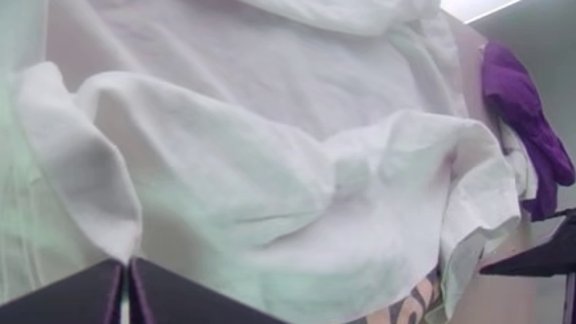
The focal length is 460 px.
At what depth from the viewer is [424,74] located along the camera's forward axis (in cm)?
46.7

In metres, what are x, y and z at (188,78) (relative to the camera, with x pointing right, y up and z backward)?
(-0.051, 0.044, -0.233)

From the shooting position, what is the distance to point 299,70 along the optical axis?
1.032ft

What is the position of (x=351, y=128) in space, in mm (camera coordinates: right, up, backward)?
(47, 23, -332)

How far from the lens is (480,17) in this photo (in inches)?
46.23

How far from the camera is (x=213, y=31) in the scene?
0.260 metres

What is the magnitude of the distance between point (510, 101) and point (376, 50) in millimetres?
403

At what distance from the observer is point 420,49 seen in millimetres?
461

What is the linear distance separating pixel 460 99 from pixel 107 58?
0.460 meters

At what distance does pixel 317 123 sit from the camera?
30.9 cm

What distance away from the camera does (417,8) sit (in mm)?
440

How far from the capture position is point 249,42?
28.2cm

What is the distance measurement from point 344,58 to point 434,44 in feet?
0.633

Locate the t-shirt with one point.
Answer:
[260,183]
